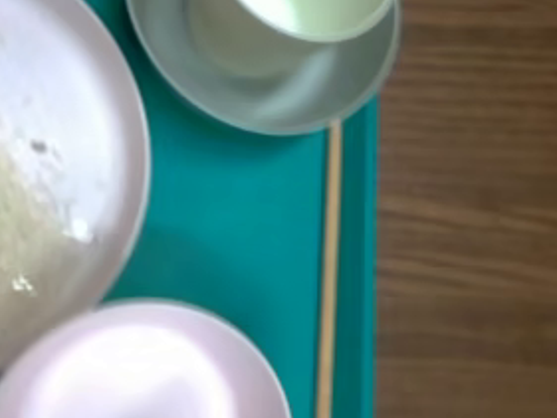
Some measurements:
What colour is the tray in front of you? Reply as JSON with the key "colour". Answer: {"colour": "teal"}
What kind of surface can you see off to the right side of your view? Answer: It is a brown surface with a wood-grain look.
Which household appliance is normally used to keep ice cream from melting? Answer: A freezer
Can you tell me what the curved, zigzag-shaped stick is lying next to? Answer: The stick is actually straight, not zigzag-shaped, and it lies near the right edge of the tray.
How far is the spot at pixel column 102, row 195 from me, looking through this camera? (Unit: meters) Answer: approx. 0.286 m
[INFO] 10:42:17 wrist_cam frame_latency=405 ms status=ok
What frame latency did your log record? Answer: 405 ms
